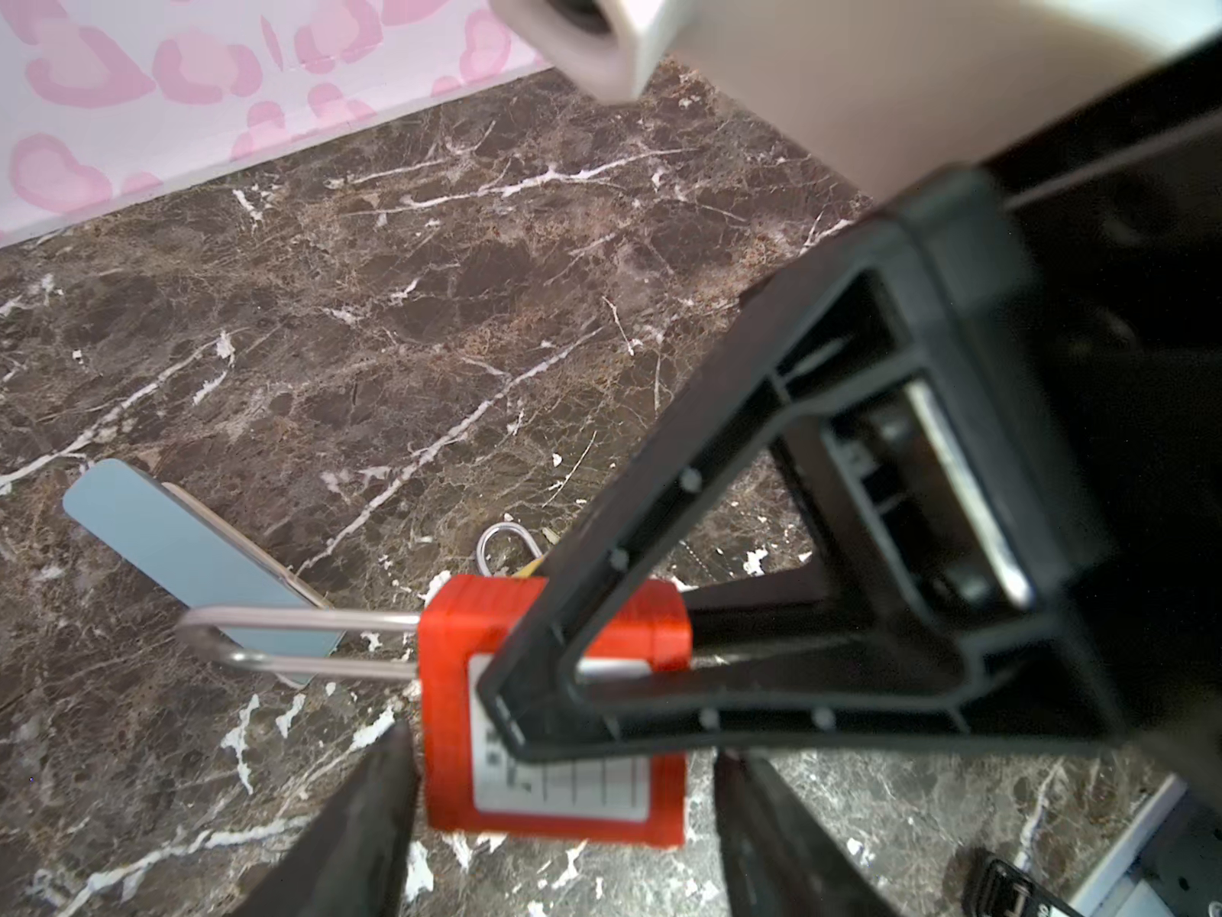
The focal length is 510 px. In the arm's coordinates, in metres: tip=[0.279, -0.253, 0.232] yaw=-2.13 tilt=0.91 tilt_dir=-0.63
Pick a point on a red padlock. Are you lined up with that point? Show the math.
Red padlock: at (454, 644)
Going straight down, the gripper lands at: (555, 755)
Error right in the image ~ -0.017 m
Error up in the image ~ 0.016 m
Image right, in the arm's axes = (cos(yaw), sin(yaw)) = (cos(-2.13), sin(-2.13)) = (-0.531, -0.848)
Image up, in the arm's axes = (-sin(yaw), cos(yaw)) = (0.848, -0.531)
Move = error right * image right + error up * image up = -0.017 * (-0.531, -0.848) + 0.016 * (0.848, -0.531) = (0.023, 0.006) m
New position = tip + move = (0.279, -0.253) + (0.023, 0.006) = (0.302, -0.247) m
Distance to move = sqrt(0.023**2 + 0.006**2) = 0.024 m
Lined up (within 0.02 m)? 0.024 >= 0.02, so no
